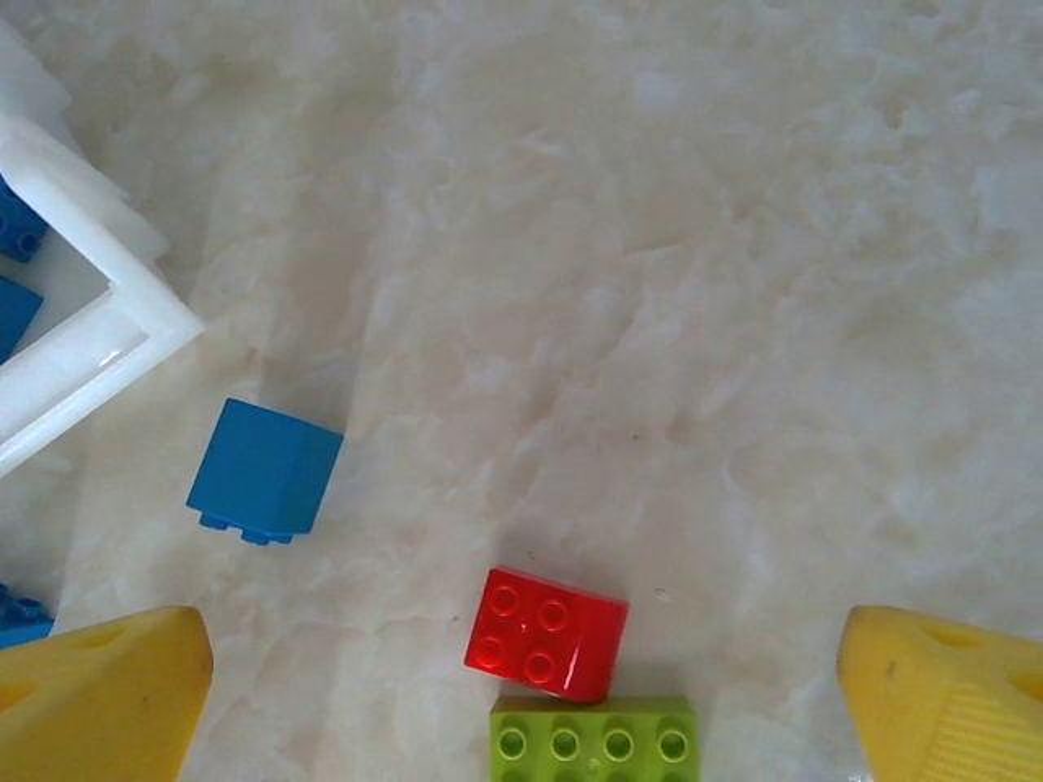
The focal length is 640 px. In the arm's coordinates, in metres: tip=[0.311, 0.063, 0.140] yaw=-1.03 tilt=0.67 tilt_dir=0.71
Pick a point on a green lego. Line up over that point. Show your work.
Green lego: at (595, 742)
Spot straight below the gripper: (570, 582)
Gap right in the picture ~ 0.007 m
Gap up in the picture ~ -0.047 m
Picture right, in the arm's axes = (cos(yaw), sin(yaw)) = (cos(-1.03), sin(-1.03)) = (0.515, -0.857)
Picture up, in the arm's axes = (-sin(yaw), cos(yaw)) = (0.857, 0.515)
Move = gap right * picture right + gap up * picture up = 0.007 * (0.515, -0.857) + (-0.047) * (0.857, 0.515) = (-0.037, -0.030) m
New position = tip + move = (0.311, 0.063) + (-0.037, -0.030) = (0.274, 0.033) m
Distance to move = sqrt((-0.037)**2 + (-0.030)**2) = 0.048 m
Lined up to begin with (within 0.02 m)? 0.048 >= 0.02, so no
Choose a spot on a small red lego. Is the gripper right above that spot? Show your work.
Small red lego: at (546, 628)
Spot straight below the gripper: (570, 582)
Gap right in the picture ~ -0.007 m
Gap up in the picture ~ -0.013 m
Picture right, in the arm's axes = (cos(yaw), sin(yaw)) = (cos(-1.03), sin(-1.03)) = (0.515, -0.857)
Picture up, in the arm's axes = (-sin(yaw), cos(yaw)) = (0.857, 0.515)
Move = gap right * picture right + gap up * picture up = -0.007 * (0.515, -0.857) + (-0.013) * (0.857, 0.515) = (-0.015, -0.001) m
New position = tip + move = (0.311, 0.063) + (-0.015, -0.001) = (0.296, 0.062) m
Distance to move = sqrt((-0.015)**2 + (-0.001)**2) = 0.015 m
Lined up (within 0.02 m)? 0.015 < 0.02, so yes
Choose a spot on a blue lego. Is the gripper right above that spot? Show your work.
Blue lego: at (264, 473)
Spot straight below the gripper: (570, 582)
Gap right in the picture ~ -0.098 m
Gap up in the picture ~ 0.035 m
Picture right, in the arm's axes = (cos(yaw), sin(yaw)) = (cos(-1.03), sin(-1.03)) = (0.515, -0.857)
Picture up, in the arm's axes = (-sin(yaw), cos(yaw)) = (0.857, 0.515)
Move = gap right * picture right + gap up * picture up = -0.098 * (0.515, -0.857) + 0.035 * (0.857, 0.515) = (-0.020, 0.102) m
New position = tip + move = (0.311, 0.063) + (-0.020, 0.102) = (0.291, 0.165) m
Distance to move = sqrt((-0.020)**2 + 0.102**2) = 0.104 m
Lined up (within 0.02 m)? 0.104 >= 0.02, so no
